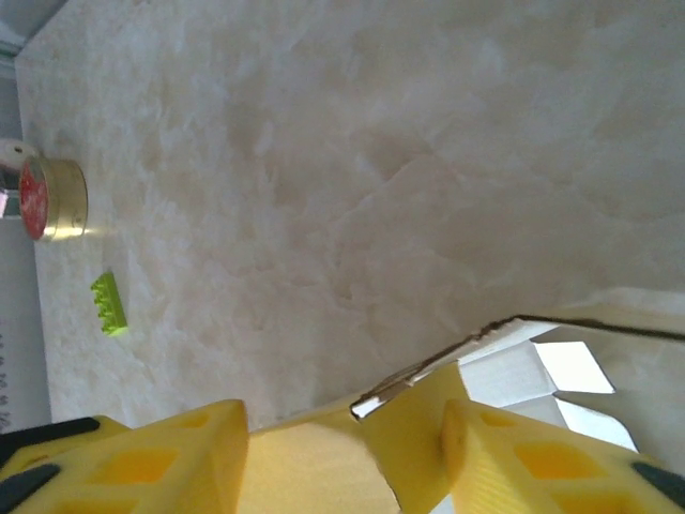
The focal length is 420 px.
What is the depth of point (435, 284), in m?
0.22
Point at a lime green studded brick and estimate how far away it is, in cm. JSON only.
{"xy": [110, 311], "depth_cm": 44.5}
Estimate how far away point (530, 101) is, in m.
0.19
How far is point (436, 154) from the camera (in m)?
0.22
